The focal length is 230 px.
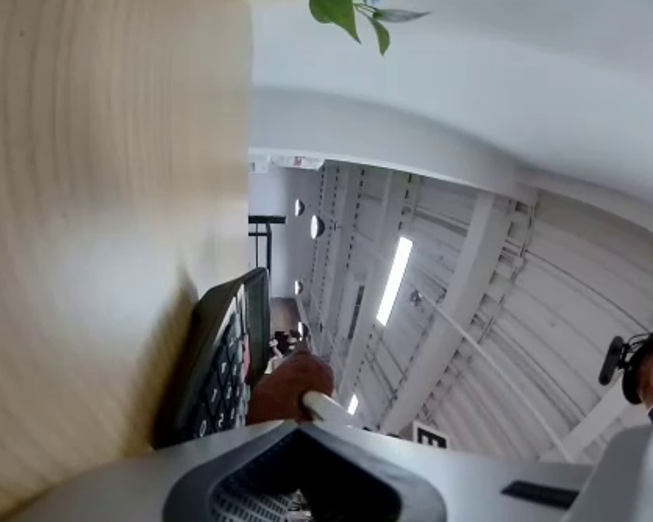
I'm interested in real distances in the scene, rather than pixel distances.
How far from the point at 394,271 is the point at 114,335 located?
2.964 metres

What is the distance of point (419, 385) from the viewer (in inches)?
105.39

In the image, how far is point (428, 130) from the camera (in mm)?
1262

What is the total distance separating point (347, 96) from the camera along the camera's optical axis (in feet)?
3.255

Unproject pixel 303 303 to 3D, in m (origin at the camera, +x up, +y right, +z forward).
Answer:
(-0.985, -0.510, 5.336)

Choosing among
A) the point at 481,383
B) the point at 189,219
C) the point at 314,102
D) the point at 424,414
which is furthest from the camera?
the point at 424,414

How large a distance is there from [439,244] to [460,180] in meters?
1.579

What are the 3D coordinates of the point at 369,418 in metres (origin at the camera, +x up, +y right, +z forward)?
(-3.159, 0.977, 4.146)

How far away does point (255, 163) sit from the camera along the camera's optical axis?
71.97 inches

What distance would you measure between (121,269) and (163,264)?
0.036 m

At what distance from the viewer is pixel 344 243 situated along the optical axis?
5.025 meters

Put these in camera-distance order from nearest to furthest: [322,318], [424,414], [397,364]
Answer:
[424,414], [397,364], [322,318]

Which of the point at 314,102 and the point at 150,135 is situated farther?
the point at 314,102

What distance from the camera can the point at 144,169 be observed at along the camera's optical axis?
7.2cm

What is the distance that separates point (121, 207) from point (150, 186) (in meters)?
0.025

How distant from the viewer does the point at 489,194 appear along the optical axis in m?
1.846

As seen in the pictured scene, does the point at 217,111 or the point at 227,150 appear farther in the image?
the point at 227,150

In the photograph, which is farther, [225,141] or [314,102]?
[314,102]

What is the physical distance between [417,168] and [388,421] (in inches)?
136.97

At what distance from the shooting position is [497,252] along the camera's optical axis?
6.776 feet

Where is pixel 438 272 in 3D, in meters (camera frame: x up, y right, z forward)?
(-0.119, 1.423, 2.933)

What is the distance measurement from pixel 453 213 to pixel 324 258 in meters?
3.109

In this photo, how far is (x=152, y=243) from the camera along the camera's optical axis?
3.21 inches
